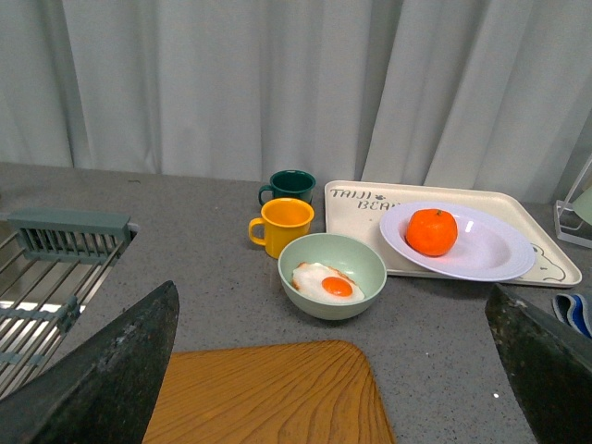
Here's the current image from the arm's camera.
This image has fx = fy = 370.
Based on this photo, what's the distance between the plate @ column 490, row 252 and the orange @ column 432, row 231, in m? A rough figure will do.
Approx. 0.13m
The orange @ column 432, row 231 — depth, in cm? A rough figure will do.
Approx. 54cm
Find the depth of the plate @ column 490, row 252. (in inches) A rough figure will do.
Approx. 23in
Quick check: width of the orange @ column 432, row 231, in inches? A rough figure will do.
Approx. 3in
